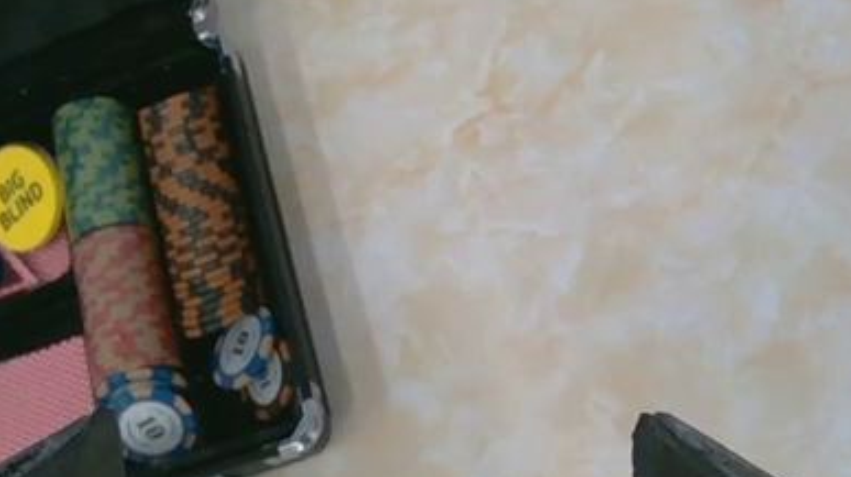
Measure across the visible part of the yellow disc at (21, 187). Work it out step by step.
Actual span ≈ 5.0 cm
Endpoints: (21, 146), (21, 251)
Apparent span = 251 - 146 = 105 px
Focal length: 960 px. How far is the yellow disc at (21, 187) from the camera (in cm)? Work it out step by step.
Depth = focal length * actual span / apparent span = 960 * 5.0 / 105 = 45.7 cm
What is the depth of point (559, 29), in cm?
45.0
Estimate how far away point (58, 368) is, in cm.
43.9
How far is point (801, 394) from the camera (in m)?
0.381
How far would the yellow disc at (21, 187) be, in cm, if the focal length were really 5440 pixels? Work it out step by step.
Depth = focal length * actual span / apparent span = 5440 * 5.0 / 105 = 259.0 cm
